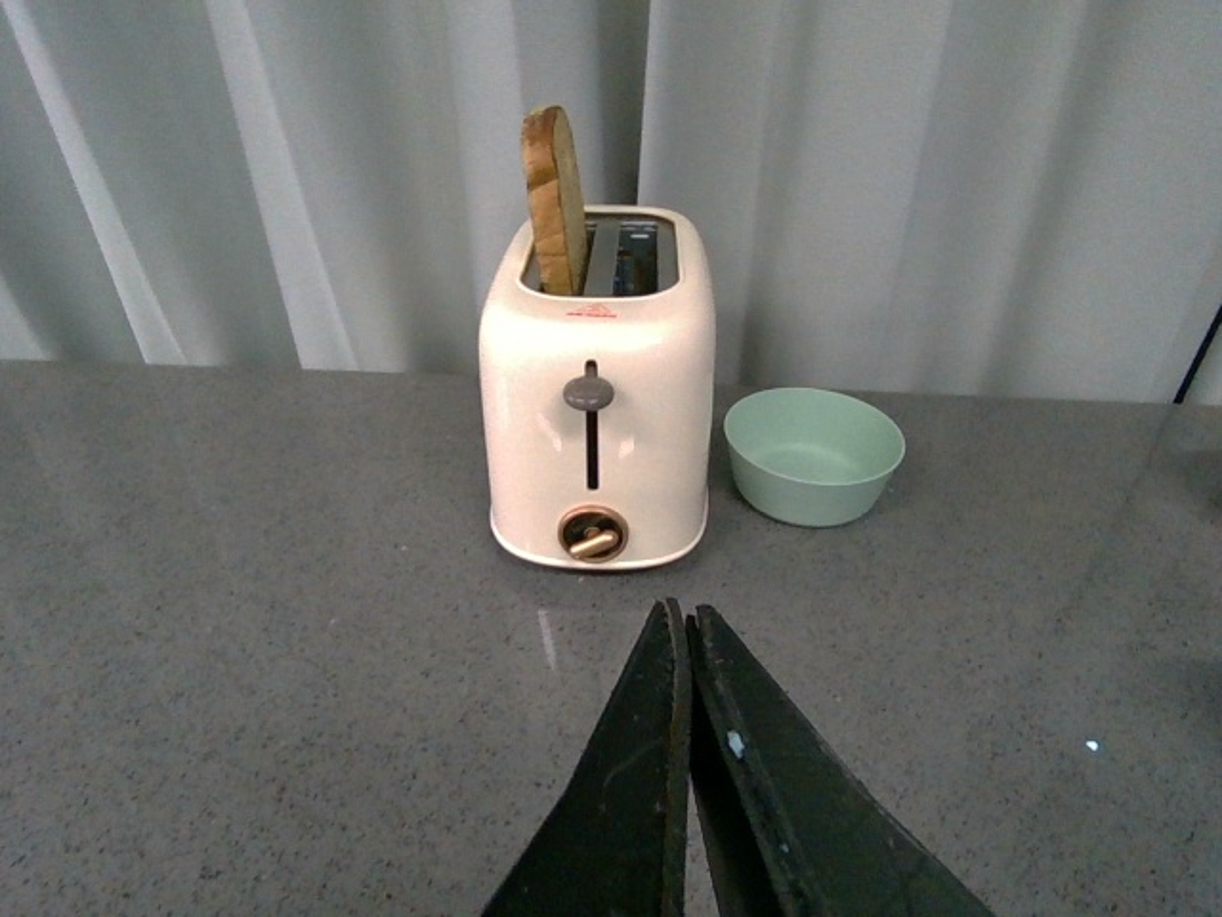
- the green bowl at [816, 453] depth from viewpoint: 56.8 centimetres
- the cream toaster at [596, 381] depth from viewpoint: 36.1 centimetres
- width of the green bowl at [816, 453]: 11.3 centimetres
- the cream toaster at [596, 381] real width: 12.1 centimetres
